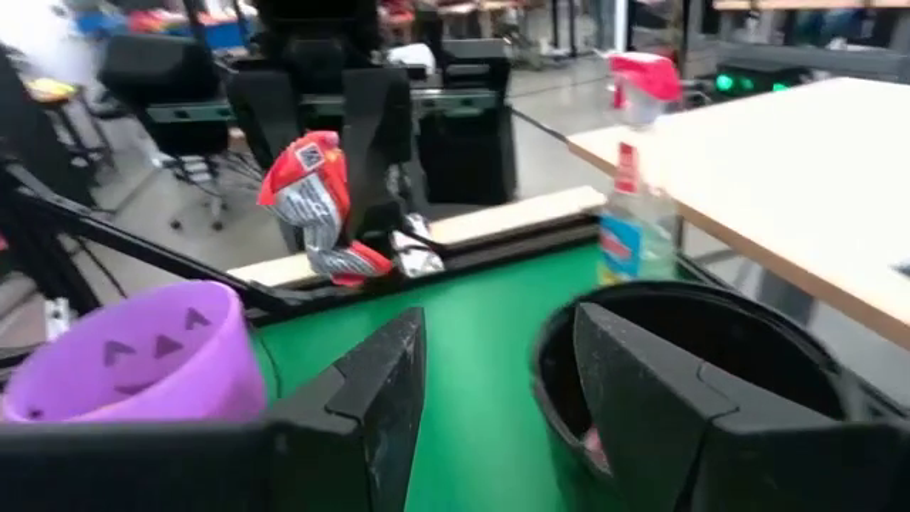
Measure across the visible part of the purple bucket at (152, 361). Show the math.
Actual size ≈ 17.8 cm
Edges: (35, 353), (252, 350)
Size in pixels = √((252 - 35)² + (353 - 350)²) = 217 px
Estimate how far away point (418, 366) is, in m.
0.095
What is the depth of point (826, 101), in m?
1.019
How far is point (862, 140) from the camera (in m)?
0.814
